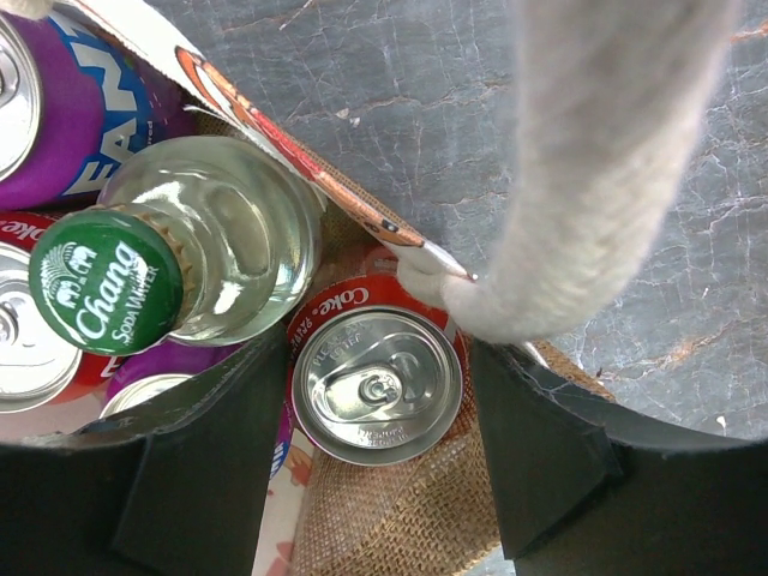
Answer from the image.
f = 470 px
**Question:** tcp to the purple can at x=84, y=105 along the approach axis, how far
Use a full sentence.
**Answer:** Counting only the direction the gripper points, the purple can at x=84, y=105 is ahead of the jaw tips by 4 centimeters.

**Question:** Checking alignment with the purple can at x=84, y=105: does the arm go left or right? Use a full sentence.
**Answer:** The purple can at x=84, y=105 is positioned to the gripper's left.

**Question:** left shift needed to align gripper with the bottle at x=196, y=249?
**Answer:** Yes.

